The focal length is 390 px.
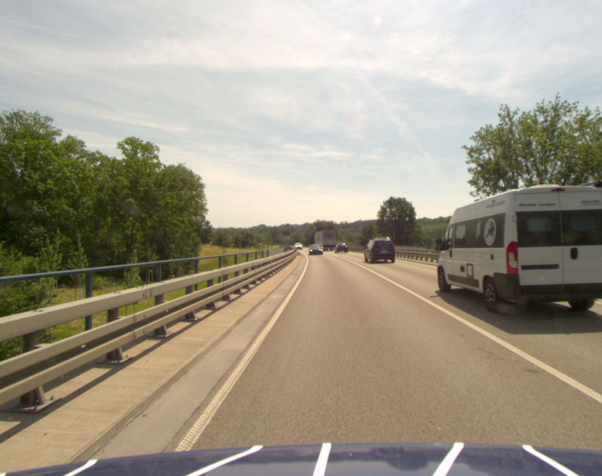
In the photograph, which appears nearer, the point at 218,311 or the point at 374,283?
the point at 218,311

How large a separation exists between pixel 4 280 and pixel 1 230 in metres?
36.9

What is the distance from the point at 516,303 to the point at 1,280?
85.9ft

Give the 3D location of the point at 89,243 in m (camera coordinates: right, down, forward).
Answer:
(-28.90, 0.86, 56.31)

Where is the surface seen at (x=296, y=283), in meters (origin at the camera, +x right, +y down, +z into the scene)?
(-0.11, 1.95, 16.60)

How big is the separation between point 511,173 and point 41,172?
57.8m

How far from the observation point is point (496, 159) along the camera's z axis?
38.0 metres

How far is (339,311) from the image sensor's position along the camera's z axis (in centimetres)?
931

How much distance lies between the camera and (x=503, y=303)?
23.3 ft

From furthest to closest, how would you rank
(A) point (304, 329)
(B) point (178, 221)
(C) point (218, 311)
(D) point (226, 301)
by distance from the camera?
(B) point (178, 221) → (D) point (226, 301) → (C) point (218, 311) → (A) point (304, 329)

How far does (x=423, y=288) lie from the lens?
43.1 feet

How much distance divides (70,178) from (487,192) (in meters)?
50.5

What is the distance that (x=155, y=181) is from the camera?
184 feet

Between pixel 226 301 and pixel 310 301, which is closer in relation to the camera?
pixel 226 301

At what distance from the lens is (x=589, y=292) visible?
17.5 feet

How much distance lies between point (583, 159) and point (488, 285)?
32397 millimetres

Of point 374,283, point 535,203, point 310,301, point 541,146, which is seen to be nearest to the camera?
point 535,203

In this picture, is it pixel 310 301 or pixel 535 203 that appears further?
pixel 310 301

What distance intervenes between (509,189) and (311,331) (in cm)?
4033

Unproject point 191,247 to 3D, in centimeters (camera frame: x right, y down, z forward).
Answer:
(-1760, 172, 6540)

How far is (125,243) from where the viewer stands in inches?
2551

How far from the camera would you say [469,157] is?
1637 inches

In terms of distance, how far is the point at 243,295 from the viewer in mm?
11979
